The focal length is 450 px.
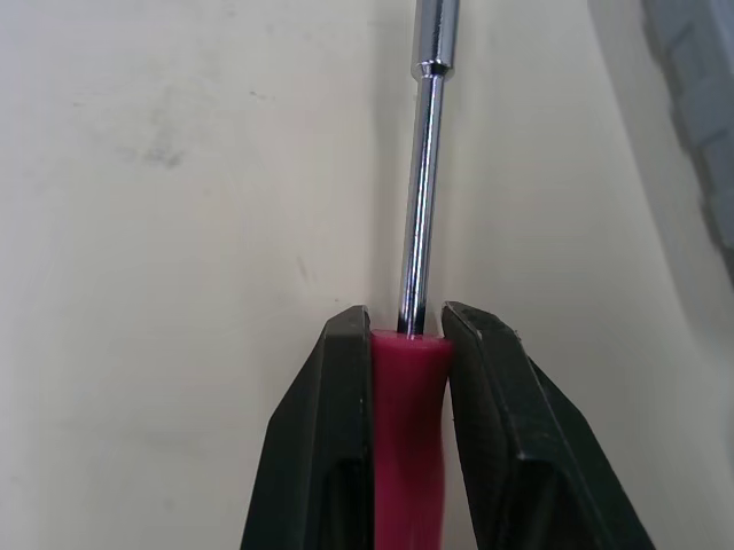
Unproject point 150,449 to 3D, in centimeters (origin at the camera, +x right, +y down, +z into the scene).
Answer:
(-5.2, 4.2, 10.6)

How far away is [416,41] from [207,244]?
70mm

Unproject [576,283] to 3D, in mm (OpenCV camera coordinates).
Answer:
(50, 2, 109)

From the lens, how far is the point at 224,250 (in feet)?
0.37

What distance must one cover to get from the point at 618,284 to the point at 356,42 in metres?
0.09

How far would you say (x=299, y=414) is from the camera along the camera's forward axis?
0.07m

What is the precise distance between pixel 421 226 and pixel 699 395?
0.08 m

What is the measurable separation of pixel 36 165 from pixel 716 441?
18.5 centimetres

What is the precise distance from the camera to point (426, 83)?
99mm

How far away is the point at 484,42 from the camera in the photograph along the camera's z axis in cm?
11.7

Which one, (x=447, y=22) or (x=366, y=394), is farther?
(x=447, y=22)

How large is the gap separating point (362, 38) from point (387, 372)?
0.09m

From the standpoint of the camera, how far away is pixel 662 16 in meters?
0.11

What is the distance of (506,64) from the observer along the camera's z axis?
0.381 ft

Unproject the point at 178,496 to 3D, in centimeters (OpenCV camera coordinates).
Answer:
(-4.5, 5.2, 10.5)

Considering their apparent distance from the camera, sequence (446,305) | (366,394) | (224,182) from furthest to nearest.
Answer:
(224,182)
(446,305)
(366,394)

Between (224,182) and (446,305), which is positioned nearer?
(446,305)

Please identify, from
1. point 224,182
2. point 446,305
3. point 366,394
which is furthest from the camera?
point 224,182

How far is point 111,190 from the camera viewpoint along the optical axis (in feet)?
0.39

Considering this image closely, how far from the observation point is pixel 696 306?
0.11 metres

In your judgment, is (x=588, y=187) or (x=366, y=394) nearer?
(x=366, y=394)

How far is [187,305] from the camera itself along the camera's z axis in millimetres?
112
